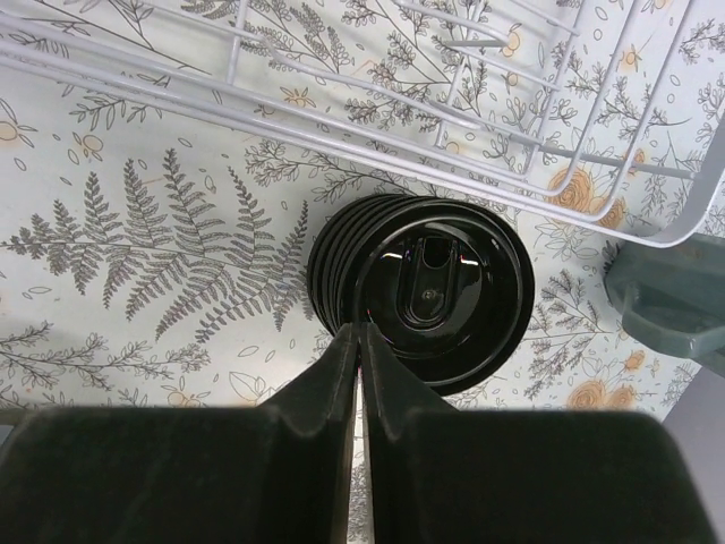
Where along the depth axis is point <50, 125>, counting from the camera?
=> Approximately 19.8 cm
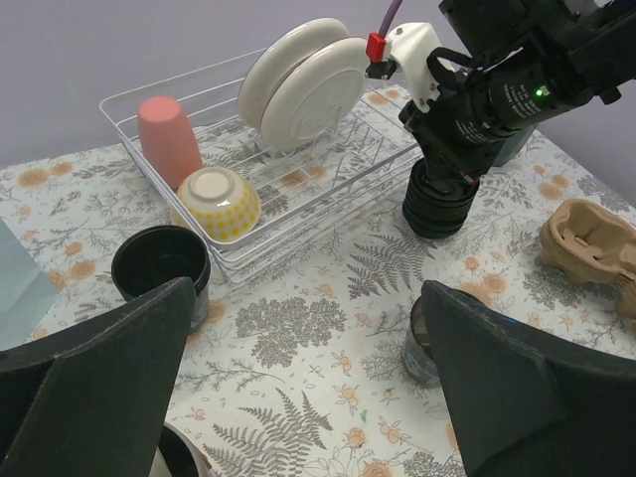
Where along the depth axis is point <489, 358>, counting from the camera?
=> Approximately 9.5 cm
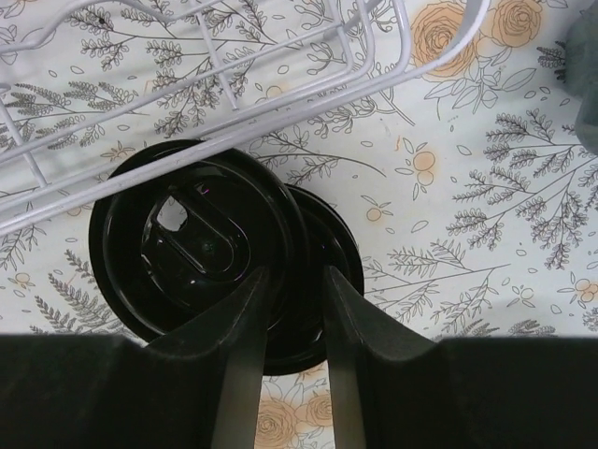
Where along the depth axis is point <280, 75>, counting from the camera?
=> Approximately 20.1 cm
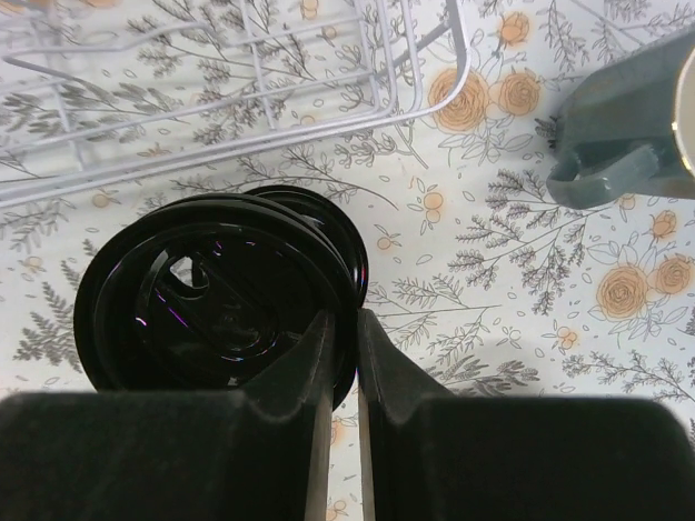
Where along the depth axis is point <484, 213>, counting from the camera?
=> Approximately 29.1 cm
